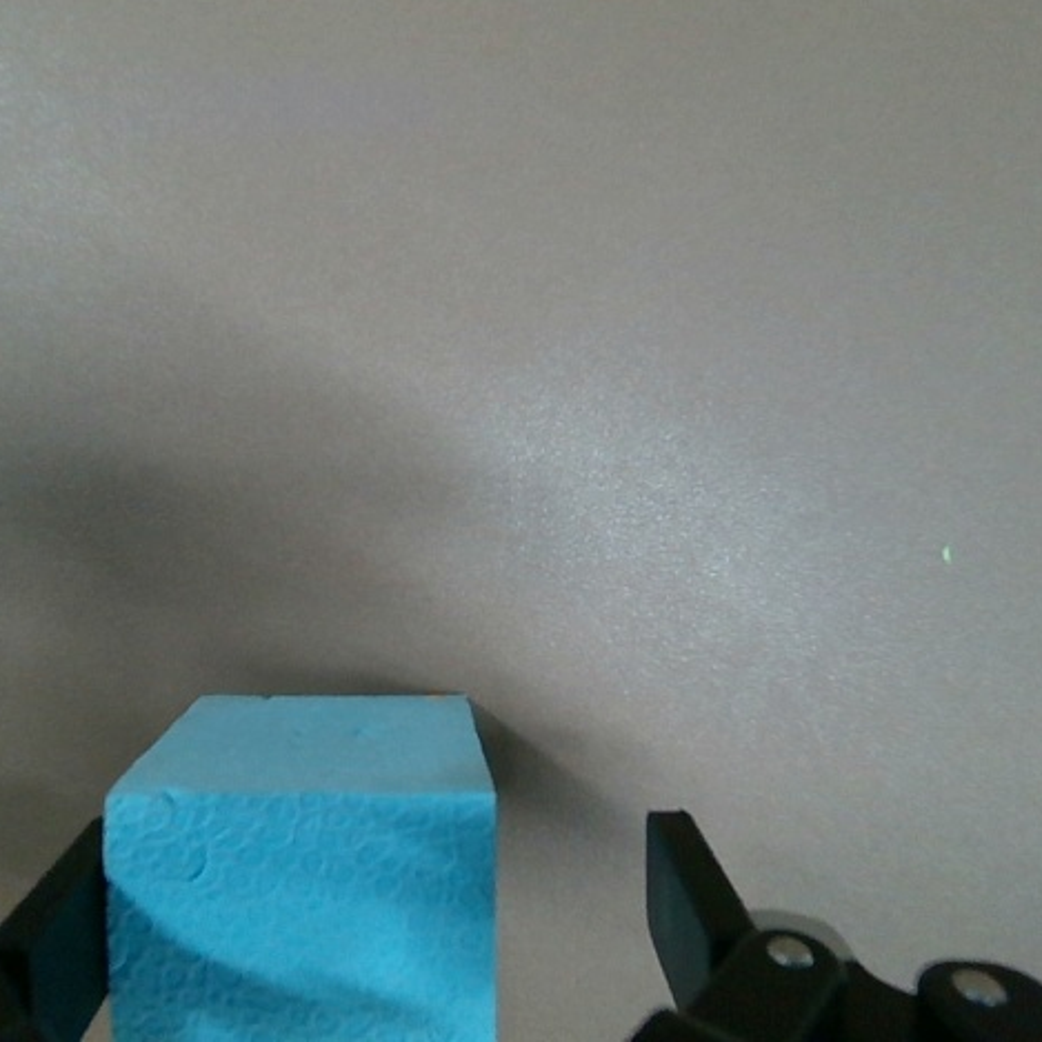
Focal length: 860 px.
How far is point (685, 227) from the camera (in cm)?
18.4
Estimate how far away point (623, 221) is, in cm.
18.3
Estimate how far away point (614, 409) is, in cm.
18.4
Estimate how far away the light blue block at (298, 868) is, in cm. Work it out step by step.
True size ~ 5.6 cm
Endpoints: (107, 868), (494, 868)
Apparent size = 494 - 107 = 387 px
Depth = focal length * true size / apparent size = 860 * 5.6 / 387 = 12.4 cm
